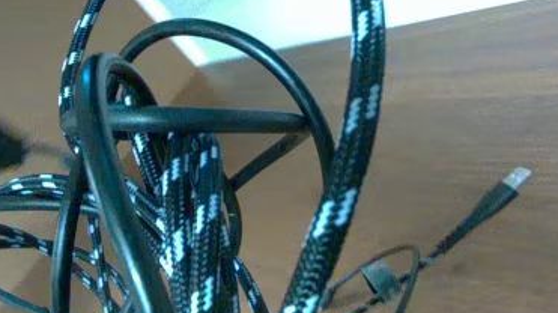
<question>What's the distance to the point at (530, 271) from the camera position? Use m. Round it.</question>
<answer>About 0.34 metres</answer>
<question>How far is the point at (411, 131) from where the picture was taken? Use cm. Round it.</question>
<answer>About 51 centimetres</answer>
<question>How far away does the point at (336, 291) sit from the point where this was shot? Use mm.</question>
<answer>About 425 millimetres</answer>
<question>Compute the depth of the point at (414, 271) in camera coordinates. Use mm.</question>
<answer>About 389 millimetres</answer>
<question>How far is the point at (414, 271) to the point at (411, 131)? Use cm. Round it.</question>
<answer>About 17 centimetres</answer>
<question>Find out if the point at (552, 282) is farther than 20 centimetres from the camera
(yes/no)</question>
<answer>Yes</answer>
